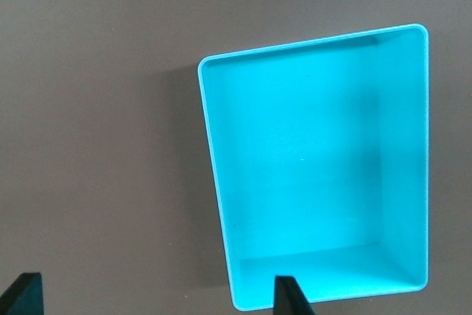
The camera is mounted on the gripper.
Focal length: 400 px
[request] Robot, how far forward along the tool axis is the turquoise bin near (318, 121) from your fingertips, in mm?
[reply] 374 millimetres
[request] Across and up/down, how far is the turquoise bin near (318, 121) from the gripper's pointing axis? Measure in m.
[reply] Right: 0.190 metres and up: 0.043 metres
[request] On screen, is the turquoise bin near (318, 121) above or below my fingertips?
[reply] Above
